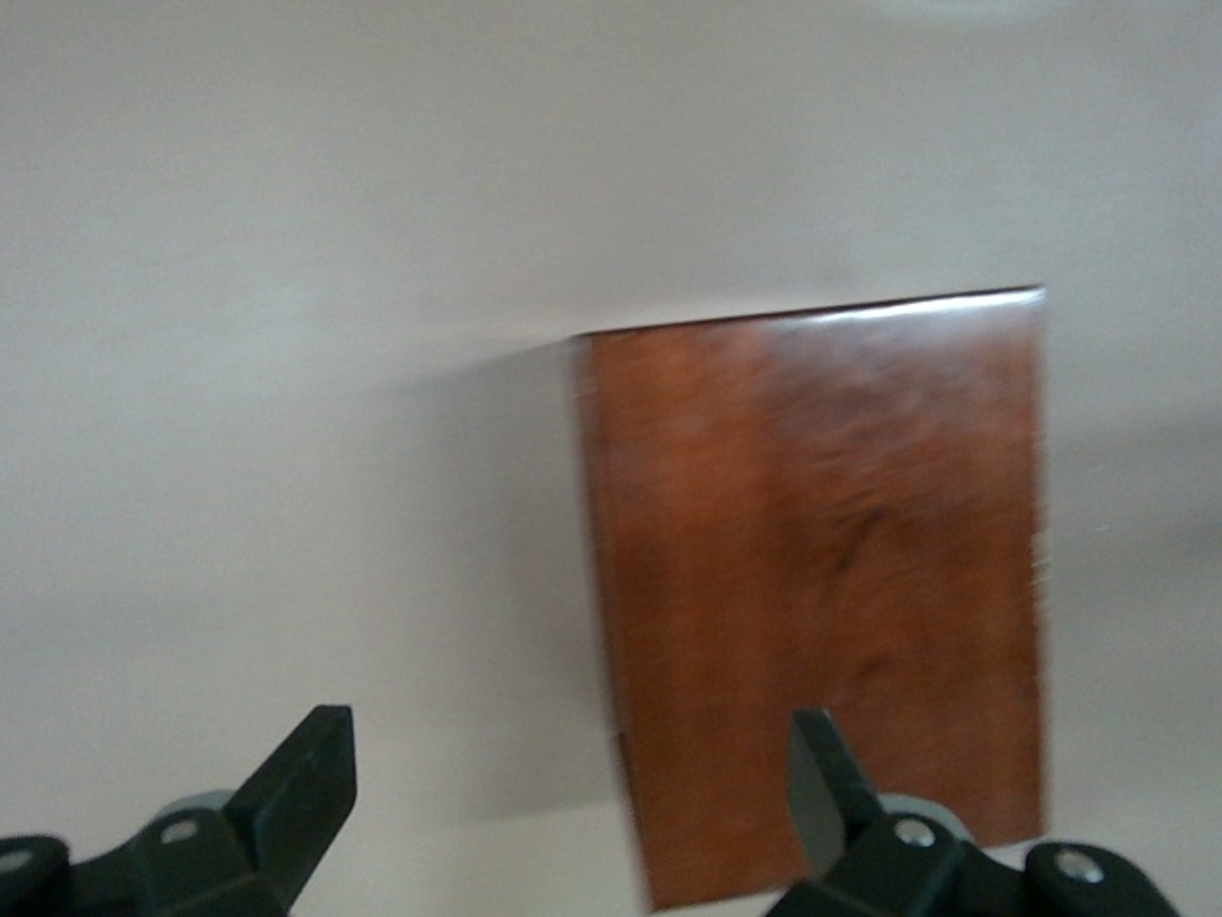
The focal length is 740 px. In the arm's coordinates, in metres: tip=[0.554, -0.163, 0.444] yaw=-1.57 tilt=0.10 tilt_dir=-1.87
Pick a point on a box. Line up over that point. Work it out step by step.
Box: at (820, 572)
Where the gripper would land: (554, 480)
Gap right in the image ≈ 0.147 m
Gap up in the image ≈ -0.030 m
Image right, in the arm's axes = (cos(yaw), sin(yaw)) = (cos(-1.57), sin(-1.57)) = (0.001, -1.000)
Image up, in the arm's axes = (-sin(yaw), cos(yaw)) = (1.000, 0.001)
Move = gap right * image right + gap up * image up = 0.147 * (0.001, -1.000) + (-0.030) * (1.000, 0.001) = (-0.030, -0.147) m
Target = tip + move = (0.554, -0.163) + (-0.030, -0.147) = (0.524, -0.310) m
Length of the move = sqrt((-0.030)^2 + (-0.147)^2) = 0.150 m
Lined up to begin with (within 0.02 m)? 0.150 >= 0.02, so no
